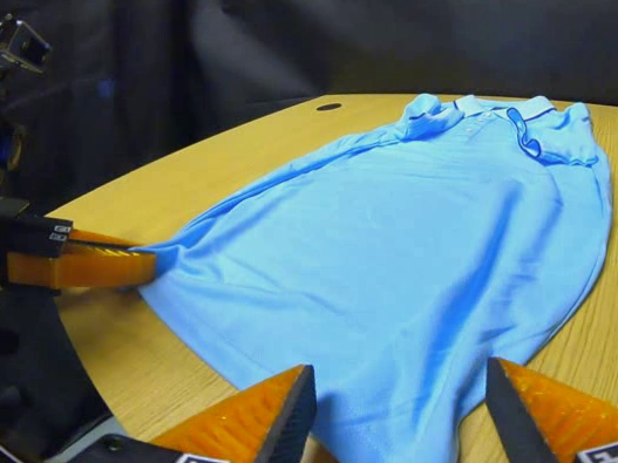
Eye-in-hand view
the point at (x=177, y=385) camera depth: 20 centimetres.
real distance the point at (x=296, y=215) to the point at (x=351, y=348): 18 centimetres.
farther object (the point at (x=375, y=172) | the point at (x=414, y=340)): The point at (x=375, y=172).
